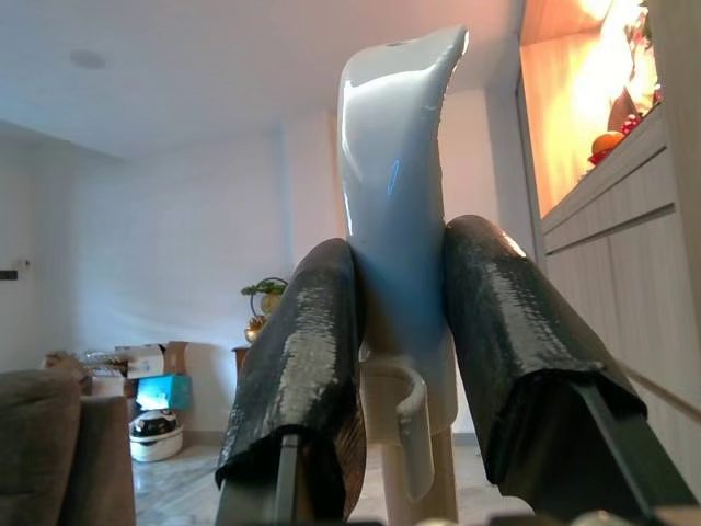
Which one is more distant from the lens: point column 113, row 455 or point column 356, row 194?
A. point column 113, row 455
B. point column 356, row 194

A. point column 113, row 455

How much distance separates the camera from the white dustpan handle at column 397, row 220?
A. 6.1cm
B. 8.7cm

B. 8.7cm

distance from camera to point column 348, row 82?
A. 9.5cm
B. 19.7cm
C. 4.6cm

A. 9.5cm

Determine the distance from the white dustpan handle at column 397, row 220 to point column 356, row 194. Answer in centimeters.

1.0cm

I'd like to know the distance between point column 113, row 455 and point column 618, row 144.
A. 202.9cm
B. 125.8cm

B. 125.8cm

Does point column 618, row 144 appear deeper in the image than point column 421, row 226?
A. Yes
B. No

A. Yes

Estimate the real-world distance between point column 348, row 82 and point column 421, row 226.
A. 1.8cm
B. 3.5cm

B. 3.5cm

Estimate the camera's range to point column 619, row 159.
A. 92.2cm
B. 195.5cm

A. 92.2cm

